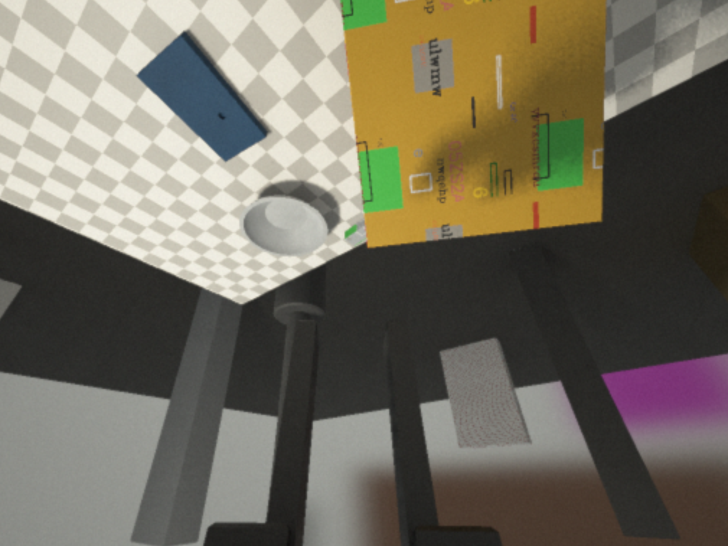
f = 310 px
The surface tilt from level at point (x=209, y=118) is 0°.
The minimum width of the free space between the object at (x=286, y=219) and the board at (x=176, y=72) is 44 mm.
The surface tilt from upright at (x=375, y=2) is 45°.
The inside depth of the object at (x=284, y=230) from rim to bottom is 24 mm.
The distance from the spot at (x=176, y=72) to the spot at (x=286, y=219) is 168 mm.
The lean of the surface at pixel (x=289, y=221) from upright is 89°.
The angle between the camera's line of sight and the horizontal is 34°.
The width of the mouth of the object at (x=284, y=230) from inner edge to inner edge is 88 mm.
